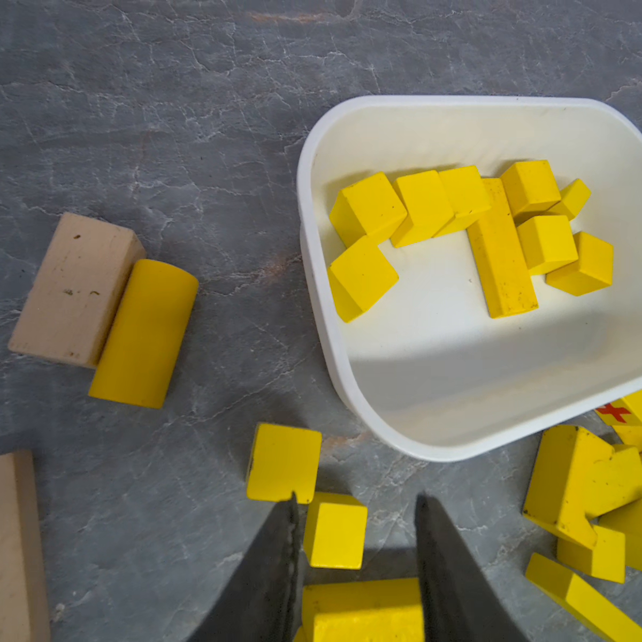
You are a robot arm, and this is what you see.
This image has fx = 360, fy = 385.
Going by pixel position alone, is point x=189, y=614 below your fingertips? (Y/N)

Y.

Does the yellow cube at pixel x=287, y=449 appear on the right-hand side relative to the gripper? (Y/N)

N.

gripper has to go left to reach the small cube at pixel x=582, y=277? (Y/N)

N.

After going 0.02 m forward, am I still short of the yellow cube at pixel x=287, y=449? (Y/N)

Y.

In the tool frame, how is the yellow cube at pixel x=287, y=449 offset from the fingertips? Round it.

In the gripper frame, the offset from the fingertips to the yellow cube at pixel x=287, y=449 is 3 cm to the left, 4 cm down and 6 cm forward.

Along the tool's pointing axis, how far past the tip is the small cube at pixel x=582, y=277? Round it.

The approach-axis offset between the TCP and the small cube at pixel x=582, y=277 is 17 cm.

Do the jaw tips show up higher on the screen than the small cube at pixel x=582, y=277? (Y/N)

N.

